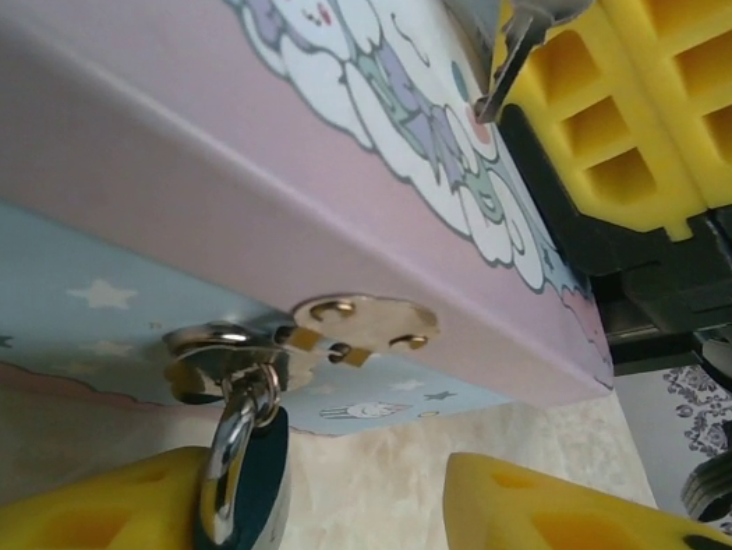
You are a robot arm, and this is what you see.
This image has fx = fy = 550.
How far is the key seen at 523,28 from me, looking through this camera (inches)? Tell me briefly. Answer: About 3.6 inches.
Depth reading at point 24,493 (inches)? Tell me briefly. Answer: About 3.3 inches.
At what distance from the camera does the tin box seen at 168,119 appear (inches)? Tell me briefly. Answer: I'd estimate 1.4 inches.
